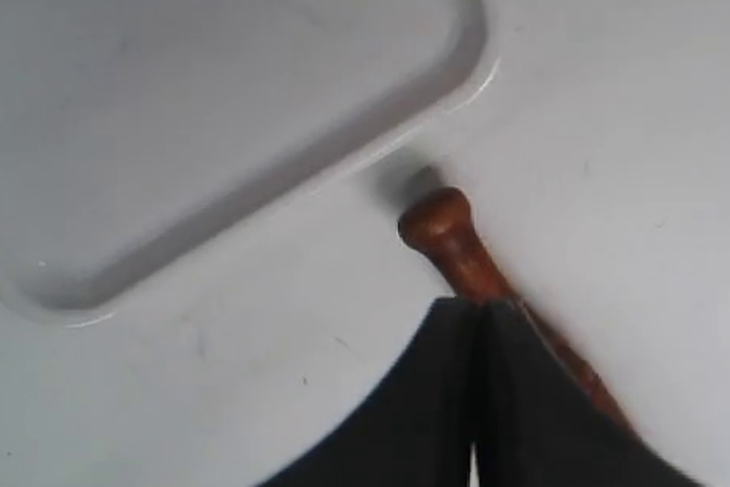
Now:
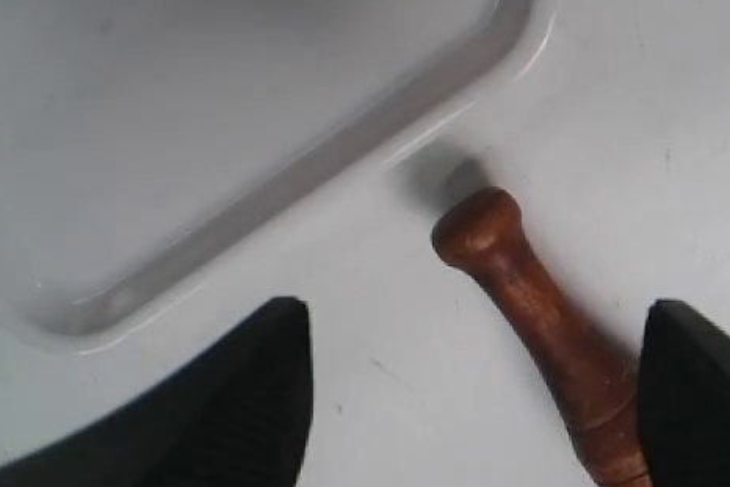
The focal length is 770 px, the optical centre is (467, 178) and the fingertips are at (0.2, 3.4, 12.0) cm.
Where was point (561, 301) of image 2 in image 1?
[501, 280]
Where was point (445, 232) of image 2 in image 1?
[408, 220]
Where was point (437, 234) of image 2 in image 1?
[402, 222]
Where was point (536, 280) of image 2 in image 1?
[482, 262]
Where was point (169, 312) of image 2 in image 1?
[159, 290]
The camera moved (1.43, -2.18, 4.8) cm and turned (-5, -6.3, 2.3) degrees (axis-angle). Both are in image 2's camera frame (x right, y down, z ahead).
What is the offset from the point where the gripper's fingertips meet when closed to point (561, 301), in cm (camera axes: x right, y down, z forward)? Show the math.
In image 1: (501, 280)
Lens distortion: small
With the camera's turn undone = (501, 280) rotated by (5, 6.3, -2.3) degrees = (589, 210)
Disparity in y = 210 − 301 = -91 px
Pixels from centre = 210 − 178 = 32 px
Depth = (focal length × move down − pixels from centre × move ahead) ÷ disparity = (770 × (-2.18) − 32 × 4.8) ÷ (-91) = (-1678.6 − 153.6) ÷ (-91) = -1832.2 ÷ (-91) = 20.1 cm
Right of the camera = (x − centre x) × depth ÷ focal length = (561 − 467) × 20.1 ÷ 770 = 2.5 cm
Down from the camera = (y − centre y) × depth ÷ focal length = (301 − 178) × 20.1 ÷ 770 = 3.2 cm
Offset = (right, down, depth) − fingertips = (2.5, 3.2, 20.1) − (0.2, 3.4, 12.0) = (2.3, -0.2, 8.1) cm
If I closed now, would that point be between the fingertips? no
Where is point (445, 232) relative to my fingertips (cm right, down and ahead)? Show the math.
In image 1: (408, 220)
Lens distortion: small
With the camera's turn undone = (408, 220) rotated by (5, 6.3, -2.3) degrees = (493, 153)
Disparity in y = 153 − 232 = -79 px
Pixels from centre = 153 − 178 = -25 px
Depth = (focal length × move down − pixels from centre × move ahead) ÷ disparity = (770 × (-2.18) − (-25) × 4.8) ÷ (-79) = (-1678.6 − (-120)) ÷ (-79) = -1558.6 ÷ (-79) = 19.7 cm
Right of the camera = (x − centre x) × depth ÷ focal length = (445 − 467) × 19.7 ÷ 770 = -0.6 cm
Down from the camera = (y − centre y) × depth ÷ focal length = (232 − 178) × 19.7 ÷ 770 = 1.4 cm
Offset = (right, down, depth) − fingertips = (-0.6, 1.4, 19.7) − (0.2, 3.4, 12.0) = (-0.8, -2.0, 7.7) cm
If I closed now, would that point be between the fingertips? no
